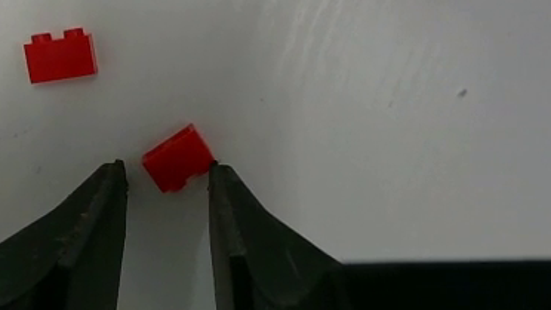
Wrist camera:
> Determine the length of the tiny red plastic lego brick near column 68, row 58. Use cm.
Around 1.6 centimeters long.
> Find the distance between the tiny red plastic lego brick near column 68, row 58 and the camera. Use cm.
I'd estimate 13.8 centimeters.
